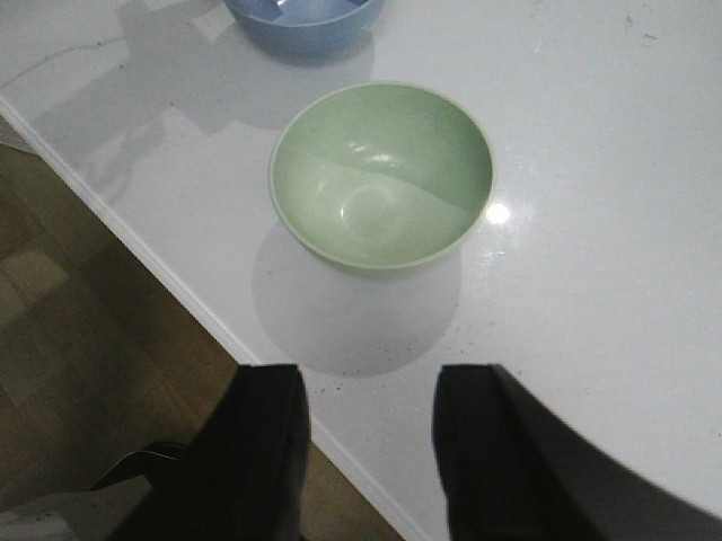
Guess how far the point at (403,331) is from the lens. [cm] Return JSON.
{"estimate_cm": 35.5}

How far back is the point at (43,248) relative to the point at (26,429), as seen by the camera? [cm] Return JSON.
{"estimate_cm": 18.8}

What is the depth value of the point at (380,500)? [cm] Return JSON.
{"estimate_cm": 31.1}

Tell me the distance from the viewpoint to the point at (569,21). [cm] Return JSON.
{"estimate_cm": 48.9}

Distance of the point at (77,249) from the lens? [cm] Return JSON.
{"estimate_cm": 132.3}

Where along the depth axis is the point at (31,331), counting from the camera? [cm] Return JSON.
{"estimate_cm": 123.6}

